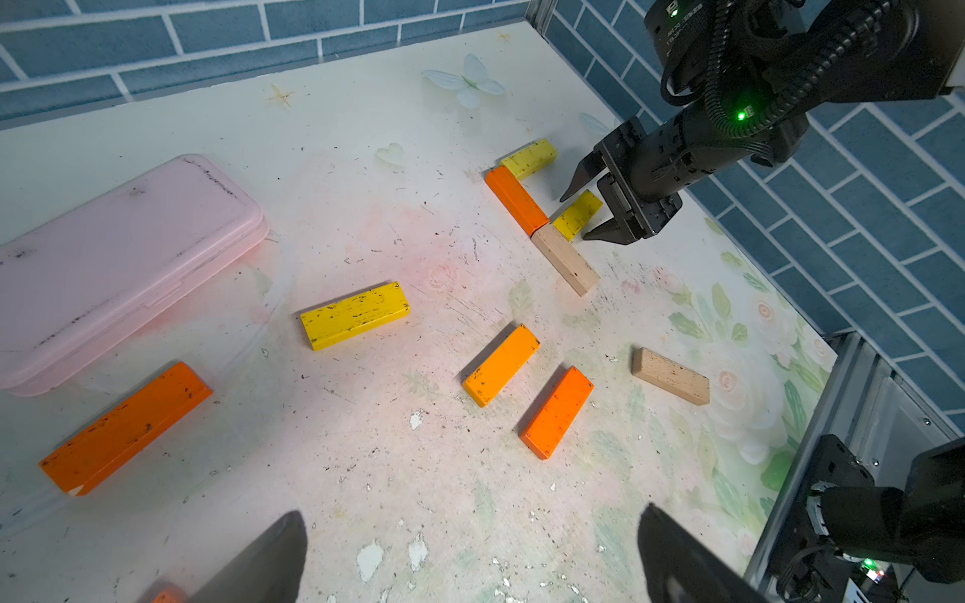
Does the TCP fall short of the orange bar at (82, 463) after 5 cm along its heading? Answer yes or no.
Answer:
yes
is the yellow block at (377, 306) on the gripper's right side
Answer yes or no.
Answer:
no
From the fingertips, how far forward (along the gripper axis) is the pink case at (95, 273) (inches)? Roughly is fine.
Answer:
7 in
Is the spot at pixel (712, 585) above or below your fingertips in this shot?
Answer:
below
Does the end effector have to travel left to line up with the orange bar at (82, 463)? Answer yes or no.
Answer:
yes
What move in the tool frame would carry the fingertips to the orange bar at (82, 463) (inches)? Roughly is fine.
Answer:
10 in left, then 3 in down, then 4 in forward
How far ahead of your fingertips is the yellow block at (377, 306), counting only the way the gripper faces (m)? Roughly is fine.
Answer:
0.21 m
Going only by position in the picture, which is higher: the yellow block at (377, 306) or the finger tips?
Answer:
the yellow block at (377, 306)
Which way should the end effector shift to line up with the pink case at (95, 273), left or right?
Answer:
left
